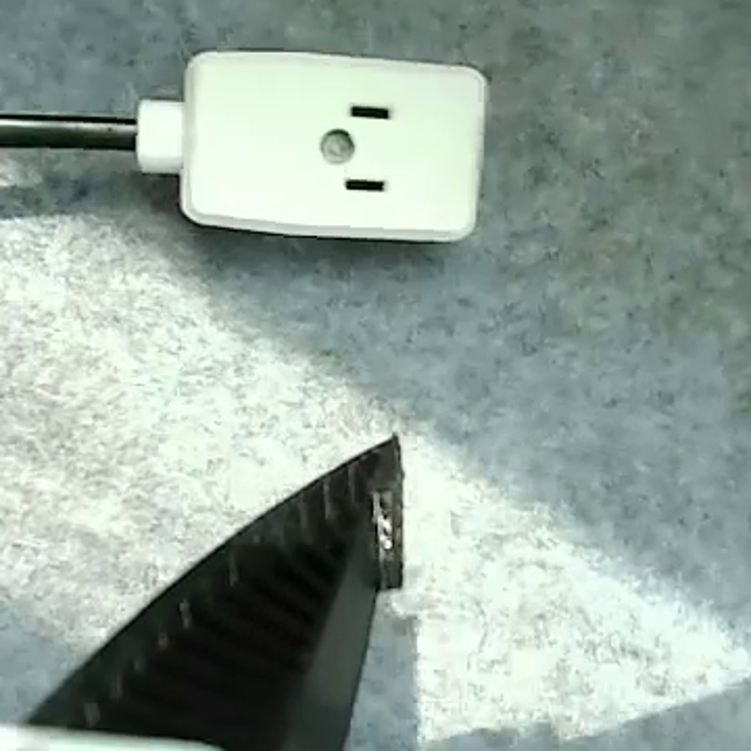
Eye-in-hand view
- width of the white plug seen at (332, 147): 1.1 in.
